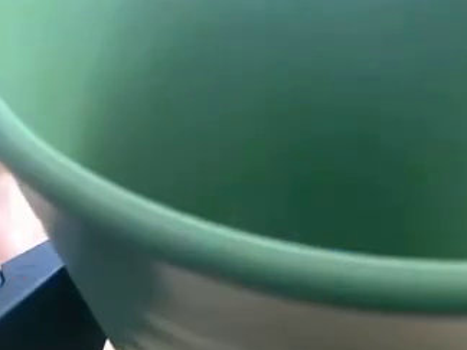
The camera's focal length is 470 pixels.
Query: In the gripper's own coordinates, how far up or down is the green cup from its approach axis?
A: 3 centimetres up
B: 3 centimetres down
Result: A
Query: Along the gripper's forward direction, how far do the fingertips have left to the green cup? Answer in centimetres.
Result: 1 centimetre
